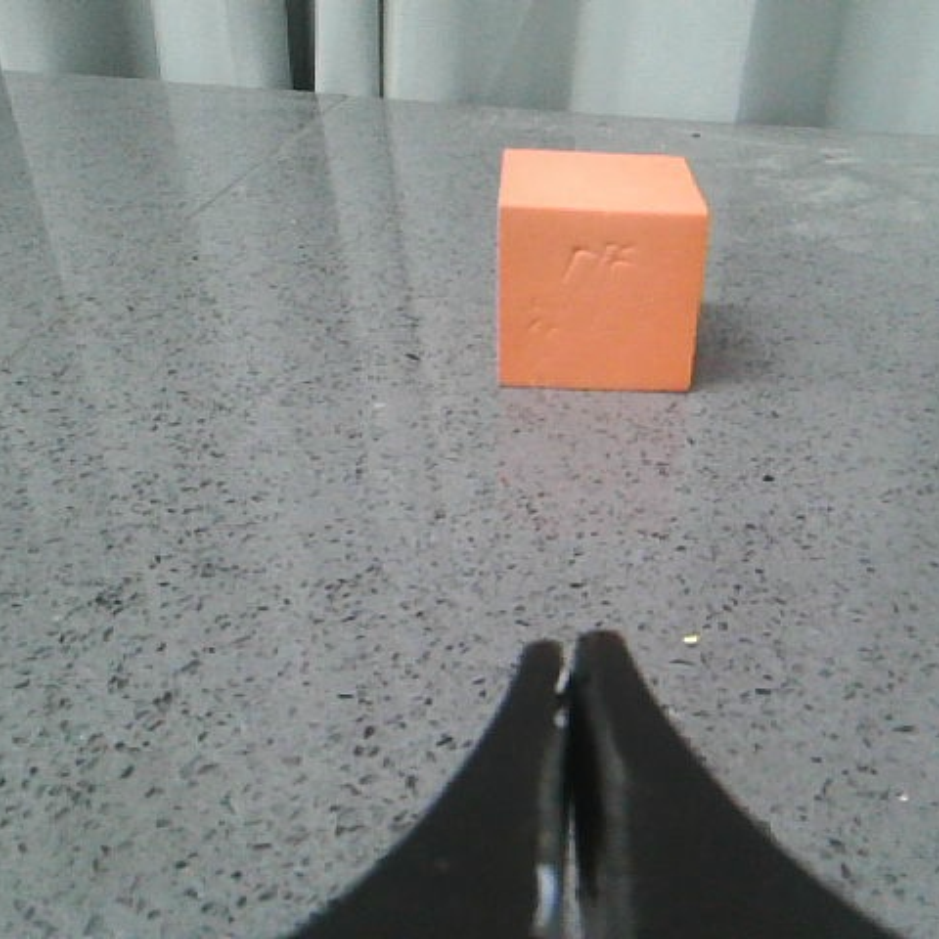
The breadth of the orange cube is about 0.061 metres.
The estimated depth of the orange cube from the camera is 0.285 metres.
